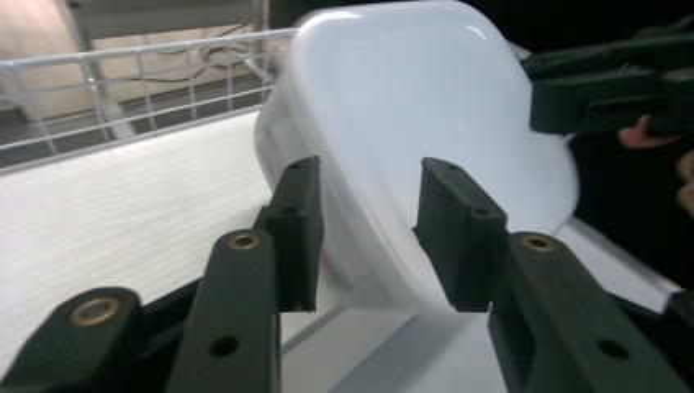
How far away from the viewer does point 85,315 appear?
0.060 metres

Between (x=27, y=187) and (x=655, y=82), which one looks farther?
(x=27, y=187)

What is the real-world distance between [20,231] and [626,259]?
2.489ft

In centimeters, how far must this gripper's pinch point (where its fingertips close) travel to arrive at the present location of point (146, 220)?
36.8

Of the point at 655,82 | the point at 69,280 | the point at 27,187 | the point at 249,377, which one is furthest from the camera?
the point at 27,187

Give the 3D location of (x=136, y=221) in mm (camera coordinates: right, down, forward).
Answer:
(-232, 29, 392)

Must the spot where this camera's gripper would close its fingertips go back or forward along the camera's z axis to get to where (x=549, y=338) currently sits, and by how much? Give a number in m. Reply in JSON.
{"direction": "back", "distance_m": 0.058}

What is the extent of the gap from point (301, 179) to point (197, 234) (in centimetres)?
33.8

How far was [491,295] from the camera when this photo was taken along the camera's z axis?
8.3 cm

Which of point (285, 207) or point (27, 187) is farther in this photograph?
point (27, 187)

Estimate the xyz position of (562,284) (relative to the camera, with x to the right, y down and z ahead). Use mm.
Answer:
(39, 16, 63)

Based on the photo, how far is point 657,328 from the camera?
64mm

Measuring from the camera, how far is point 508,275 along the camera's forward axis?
0.072 m

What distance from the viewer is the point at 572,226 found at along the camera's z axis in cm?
54.3

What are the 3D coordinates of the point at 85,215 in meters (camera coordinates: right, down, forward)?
(-0.283, 0.021, 0.384)

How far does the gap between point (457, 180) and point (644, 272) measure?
0.578 m

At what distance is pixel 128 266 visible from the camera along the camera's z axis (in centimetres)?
35.4

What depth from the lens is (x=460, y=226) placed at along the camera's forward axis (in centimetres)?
8.4

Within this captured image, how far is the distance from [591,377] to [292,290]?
0.193 ft

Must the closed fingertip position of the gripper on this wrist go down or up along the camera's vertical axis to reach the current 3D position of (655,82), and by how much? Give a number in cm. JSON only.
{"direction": "up", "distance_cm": 5.6}

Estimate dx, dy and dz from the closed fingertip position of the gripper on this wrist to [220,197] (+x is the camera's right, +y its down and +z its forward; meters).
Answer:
(-0.166, -0.005, 0.327)

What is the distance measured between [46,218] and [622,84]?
494mm

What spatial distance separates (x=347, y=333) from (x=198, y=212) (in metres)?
0.222

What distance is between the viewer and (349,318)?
35.3 cm

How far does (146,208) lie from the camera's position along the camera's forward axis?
1.333ft

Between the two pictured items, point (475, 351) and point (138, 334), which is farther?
point (475, 351)

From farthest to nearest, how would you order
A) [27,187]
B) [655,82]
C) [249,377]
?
[27,187] > [655,82] > [249,377]
